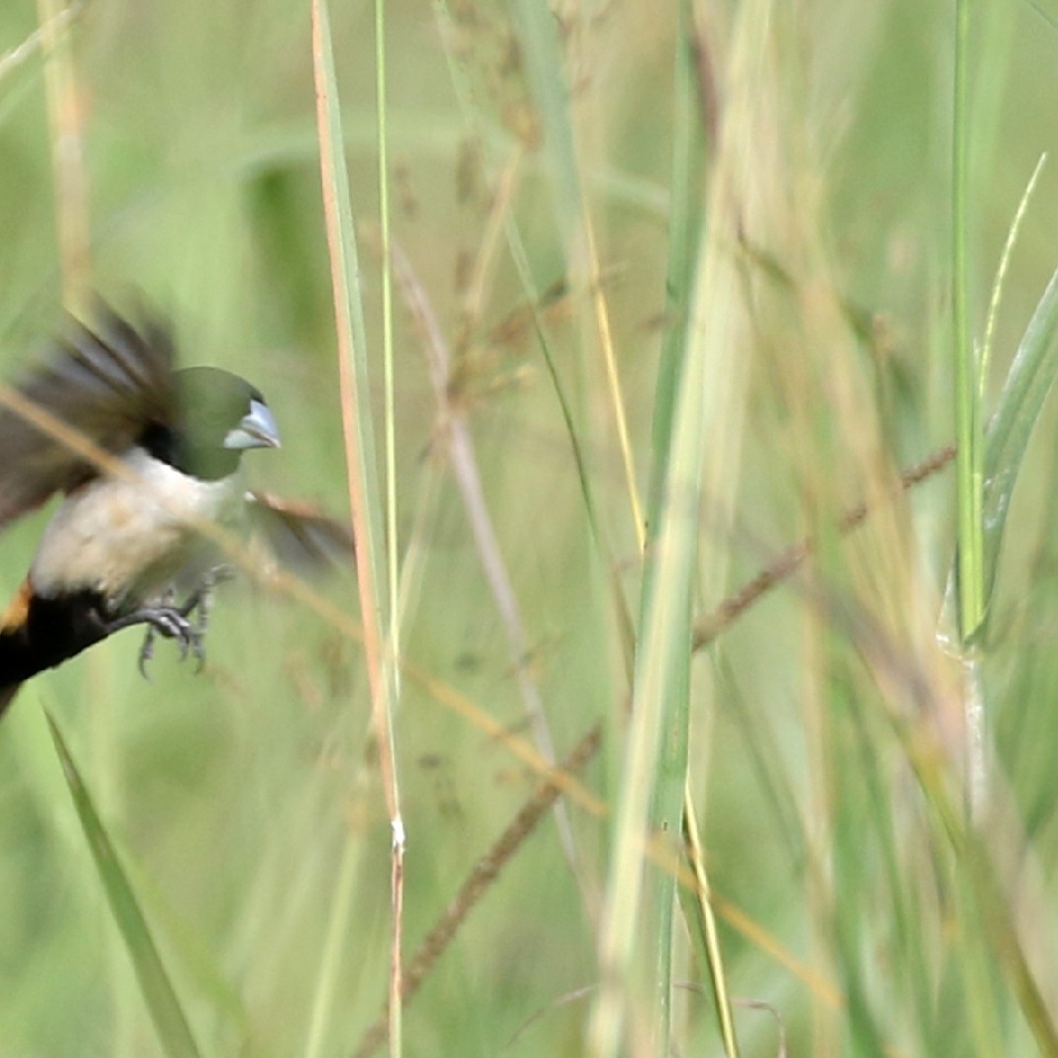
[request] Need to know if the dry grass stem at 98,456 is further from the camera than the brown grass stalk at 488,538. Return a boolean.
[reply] false
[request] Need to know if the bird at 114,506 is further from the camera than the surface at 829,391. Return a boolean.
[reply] true
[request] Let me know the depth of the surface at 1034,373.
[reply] 49.0 centimetres
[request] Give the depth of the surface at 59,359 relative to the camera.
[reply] 56.6 centimetres
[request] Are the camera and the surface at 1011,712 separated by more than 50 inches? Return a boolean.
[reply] false
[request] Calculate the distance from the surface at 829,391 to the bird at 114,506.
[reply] 20.1 centimetres
